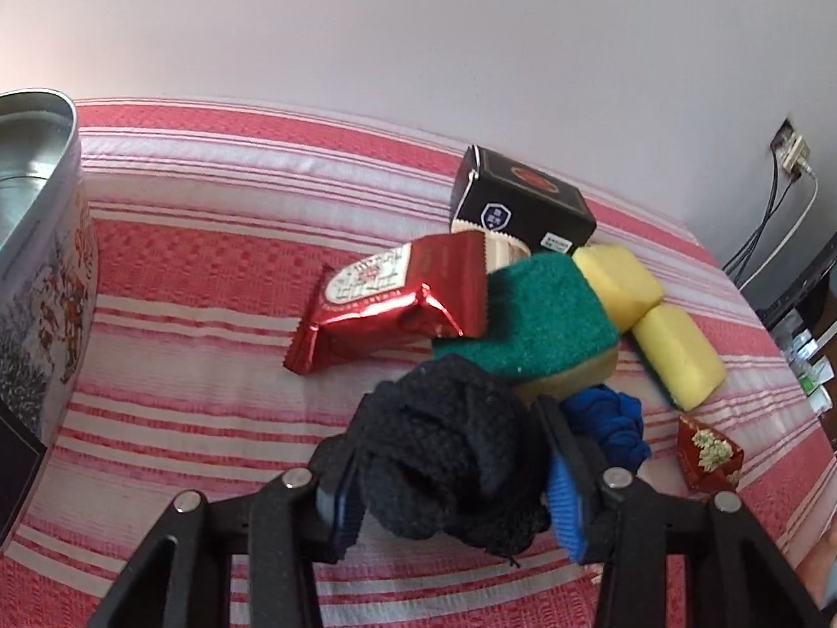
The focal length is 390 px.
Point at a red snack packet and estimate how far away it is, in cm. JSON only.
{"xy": [417, 290], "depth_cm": 13.0}
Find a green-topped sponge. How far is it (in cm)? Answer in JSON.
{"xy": [549, 338], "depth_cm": 12.2}
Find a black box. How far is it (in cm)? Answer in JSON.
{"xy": [500, 194], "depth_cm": 22.6}
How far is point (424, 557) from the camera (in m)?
0.110
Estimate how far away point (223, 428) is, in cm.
11.1
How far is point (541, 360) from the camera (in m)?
0.119
